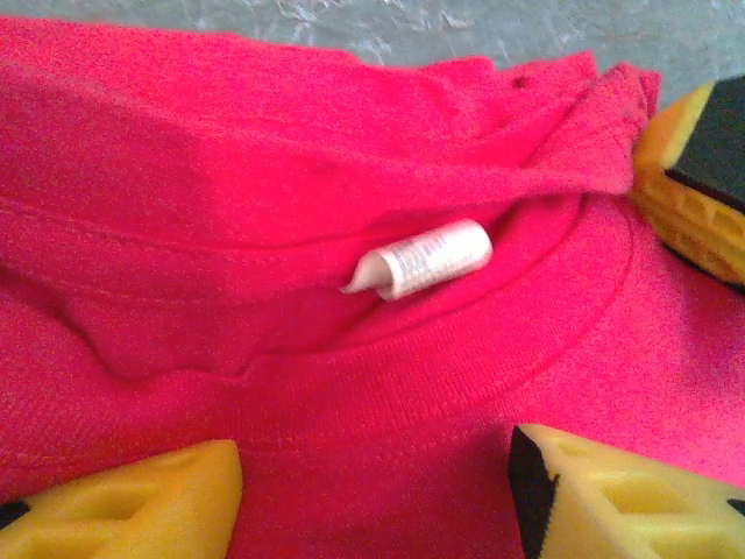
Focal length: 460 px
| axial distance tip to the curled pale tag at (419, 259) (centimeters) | 3 |
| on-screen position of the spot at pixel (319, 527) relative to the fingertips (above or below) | below |
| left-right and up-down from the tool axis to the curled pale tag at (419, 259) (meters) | 0.01 to the right, 0.03 up |
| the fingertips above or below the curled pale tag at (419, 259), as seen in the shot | below |
